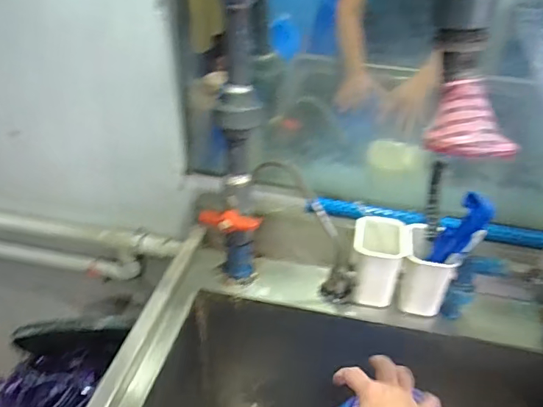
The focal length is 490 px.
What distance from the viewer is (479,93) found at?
14.53 inches

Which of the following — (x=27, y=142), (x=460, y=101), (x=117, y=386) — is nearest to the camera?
(x=460, y=101)

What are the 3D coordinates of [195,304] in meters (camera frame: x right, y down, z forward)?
(-0.124, 0.165, 0.792)

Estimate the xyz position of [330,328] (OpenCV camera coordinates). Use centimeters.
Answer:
(14.1, 29.9, 115.6)

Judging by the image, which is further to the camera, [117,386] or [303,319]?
[303,319]

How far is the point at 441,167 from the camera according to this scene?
2.424 feet

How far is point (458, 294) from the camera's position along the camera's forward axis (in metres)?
0.725

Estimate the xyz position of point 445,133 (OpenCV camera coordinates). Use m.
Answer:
(0.132, -0.053, 0.368)

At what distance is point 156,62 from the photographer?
89.3 centimetres

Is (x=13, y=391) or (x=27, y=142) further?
(x=27, y=142)

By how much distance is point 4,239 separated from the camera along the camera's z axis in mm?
1250

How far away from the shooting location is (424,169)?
34.44 inches

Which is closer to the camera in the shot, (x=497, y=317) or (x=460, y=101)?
(x=460, y=101)

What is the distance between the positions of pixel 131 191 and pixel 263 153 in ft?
1.066

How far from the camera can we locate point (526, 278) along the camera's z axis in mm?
683

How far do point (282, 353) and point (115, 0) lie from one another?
0.832 metres

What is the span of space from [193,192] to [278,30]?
126.7cm

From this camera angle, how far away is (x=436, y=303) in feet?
2.429

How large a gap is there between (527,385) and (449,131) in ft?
2.180

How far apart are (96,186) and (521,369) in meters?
0.893

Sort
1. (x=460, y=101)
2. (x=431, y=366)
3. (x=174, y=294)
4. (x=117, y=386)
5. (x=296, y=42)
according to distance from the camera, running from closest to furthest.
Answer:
(x=460, y=101) < (x=117, y=386) < (x=174, y=294) < (x=431, y=366) < (x=296, y=42)

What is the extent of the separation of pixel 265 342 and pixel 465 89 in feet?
2.960

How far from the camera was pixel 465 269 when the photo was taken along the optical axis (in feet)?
2.309
